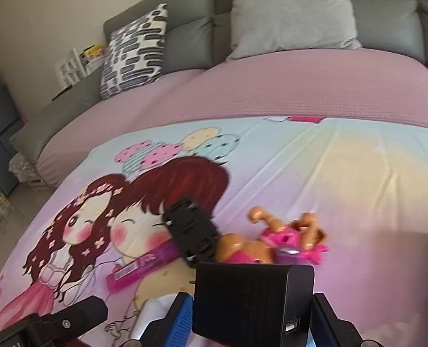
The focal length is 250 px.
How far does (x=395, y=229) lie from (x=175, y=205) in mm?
185

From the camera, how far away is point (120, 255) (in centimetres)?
23.4

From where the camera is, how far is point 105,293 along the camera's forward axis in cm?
20.3

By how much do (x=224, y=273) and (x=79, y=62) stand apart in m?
1.923

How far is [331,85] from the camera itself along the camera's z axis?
15.71 inches

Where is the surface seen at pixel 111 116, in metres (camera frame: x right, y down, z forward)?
(-0.346, -0.206, 0.797)

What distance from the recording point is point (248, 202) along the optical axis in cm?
22.3

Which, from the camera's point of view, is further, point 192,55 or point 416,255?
point 192,55

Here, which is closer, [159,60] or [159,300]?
[159,300]

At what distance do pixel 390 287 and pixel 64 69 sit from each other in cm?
218.5

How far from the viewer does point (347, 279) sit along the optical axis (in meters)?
0.137

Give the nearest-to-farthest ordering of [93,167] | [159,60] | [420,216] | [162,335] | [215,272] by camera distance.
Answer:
1. [162,335]
2. [215,272]
3. [420,216]
4. [93,167]
5. [159,60]

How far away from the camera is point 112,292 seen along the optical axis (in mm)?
201

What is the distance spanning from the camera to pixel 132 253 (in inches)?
9.06

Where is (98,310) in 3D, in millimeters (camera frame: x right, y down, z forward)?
(-77, 81, 131)

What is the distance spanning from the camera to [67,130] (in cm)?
99.1

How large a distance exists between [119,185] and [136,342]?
0.283m
